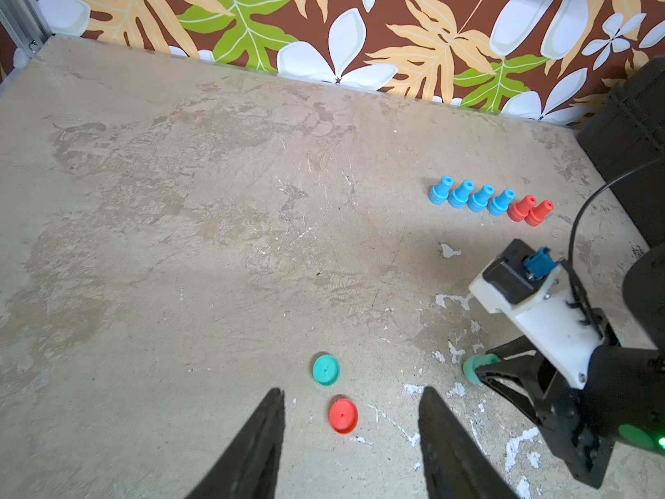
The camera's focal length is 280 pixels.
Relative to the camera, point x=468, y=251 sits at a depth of thirty-eight centimetres.
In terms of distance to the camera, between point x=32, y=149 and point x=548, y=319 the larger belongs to point x=32, y=149.
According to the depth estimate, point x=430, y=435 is eight centimetres from the camera.
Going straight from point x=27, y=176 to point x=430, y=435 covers forty-five centimetres.
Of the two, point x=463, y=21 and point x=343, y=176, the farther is point x=463, y=21.
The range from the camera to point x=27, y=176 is thirty-two centimetres.
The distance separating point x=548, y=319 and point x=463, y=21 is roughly fifty-two centimetres.
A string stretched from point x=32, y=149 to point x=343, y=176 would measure thirty-six centimetres.
